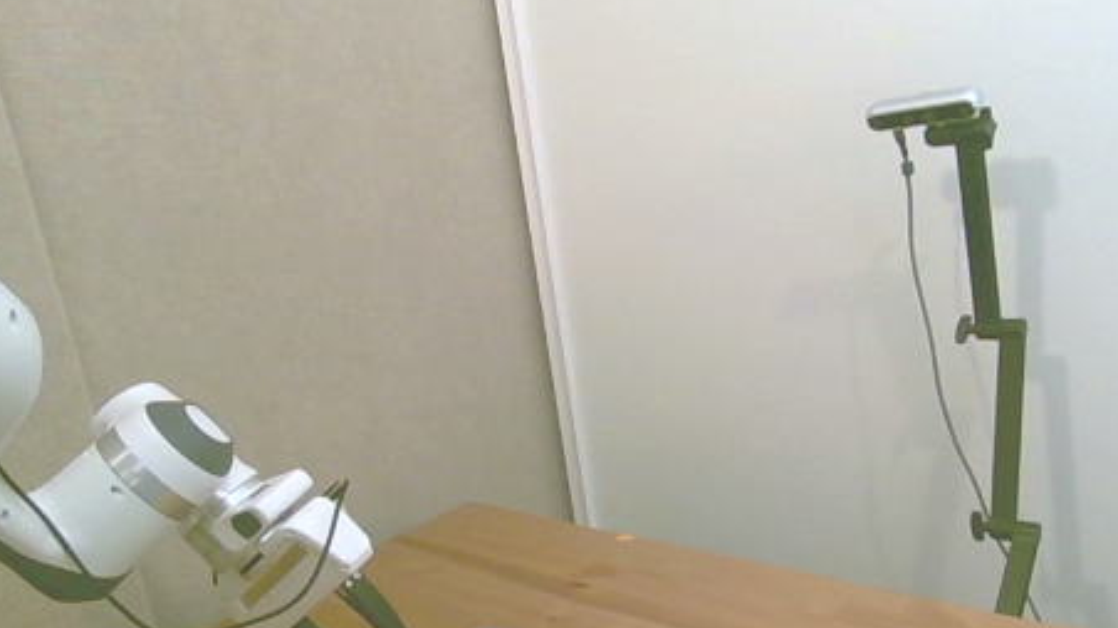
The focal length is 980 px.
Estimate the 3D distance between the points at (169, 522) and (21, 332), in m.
0.239
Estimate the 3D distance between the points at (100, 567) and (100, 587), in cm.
2.1
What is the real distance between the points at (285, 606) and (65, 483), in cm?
22.7
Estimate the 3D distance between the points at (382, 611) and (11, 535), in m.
0.304
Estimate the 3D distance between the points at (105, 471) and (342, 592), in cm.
22.2
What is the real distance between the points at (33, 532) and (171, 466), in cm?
10.4
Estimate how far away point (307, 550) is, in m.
0.851
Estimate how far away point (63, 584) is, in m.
0.753
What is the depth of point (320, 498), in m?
0.863
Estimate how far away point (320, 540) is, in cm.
83.4
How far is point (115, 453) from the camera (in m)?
0.765
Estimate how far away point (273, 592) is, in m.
0.902
